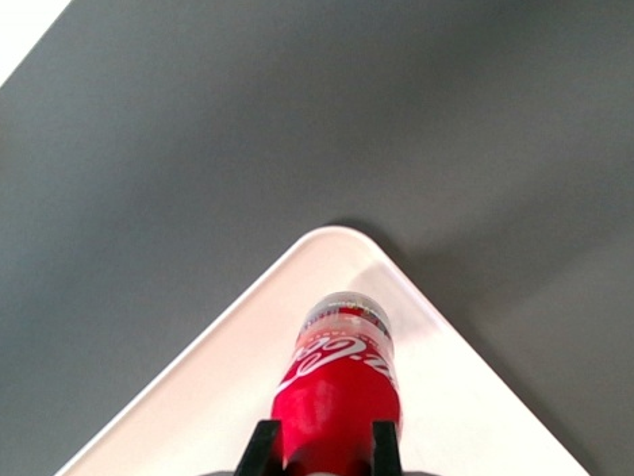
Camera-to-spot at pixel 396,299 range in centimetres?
31.8 cm
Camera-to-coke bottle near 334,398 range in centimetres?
15.8 cm
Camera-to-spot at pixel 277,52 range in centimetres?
31.8 cm
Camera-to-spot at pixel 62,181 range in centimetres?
35.2 cm
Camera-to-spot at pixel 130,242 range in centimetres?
34.8 cm
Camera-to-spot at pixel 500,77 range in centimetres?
29.7 cm
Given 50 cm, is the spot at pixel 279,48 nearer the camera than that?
yes
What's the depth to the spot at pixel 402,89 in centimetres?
30.8 cm
